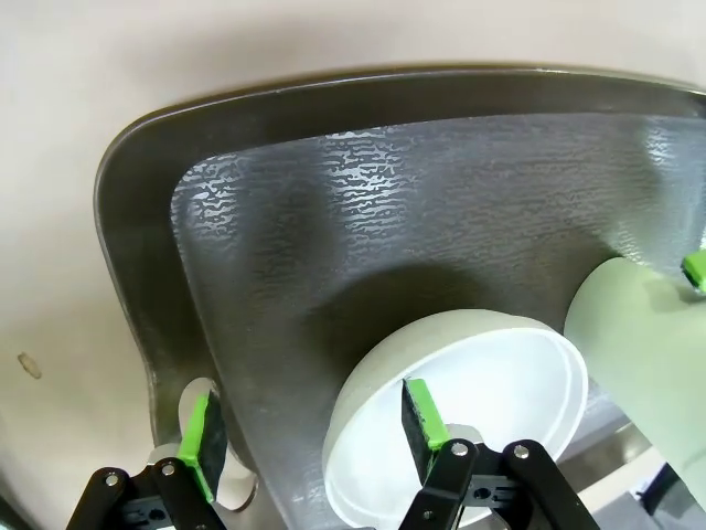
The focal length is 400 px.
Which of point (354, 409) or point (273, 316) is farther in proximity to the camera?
point (273, 316)

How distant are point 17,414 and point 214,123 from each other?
0.636ft

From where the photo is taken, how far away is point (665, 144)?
17.1 centimetres

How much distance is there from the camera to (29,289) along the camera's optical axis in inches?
5.45

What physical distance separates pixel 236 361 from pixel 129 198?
0.274 feet

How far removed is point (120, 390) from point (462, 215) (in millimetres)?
176

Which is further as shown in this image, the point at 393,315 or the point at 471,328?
the point at 393,315

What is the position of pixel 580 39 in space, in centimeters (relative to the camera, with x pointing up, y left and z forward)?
(11.2, -11.3, 14.5)

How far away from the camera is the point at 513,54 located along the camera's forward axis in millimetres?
144

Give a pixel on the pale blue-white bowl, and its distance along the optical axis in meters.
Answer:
(498, 388), 0.174 meters

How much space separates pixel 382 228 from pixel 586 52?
0.14 metres

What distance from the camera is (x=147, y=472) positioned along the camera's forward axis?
0.10 metres

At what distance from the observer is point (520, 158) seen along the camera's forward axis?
0.16m

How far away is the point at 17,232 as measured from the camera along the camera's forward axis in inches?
5.07

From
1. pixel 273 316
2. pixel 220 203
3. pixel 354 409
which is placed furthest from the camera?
pixel 273 316

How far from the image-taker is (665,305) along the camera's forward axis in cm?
14.2

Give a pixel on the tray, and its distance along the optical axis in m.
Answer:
(331, 210), 0.151 m

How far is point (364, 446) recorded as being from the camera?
0.16 m

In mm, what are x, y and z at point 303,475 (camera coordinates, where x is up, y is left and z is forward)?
(-112, 23, 201)
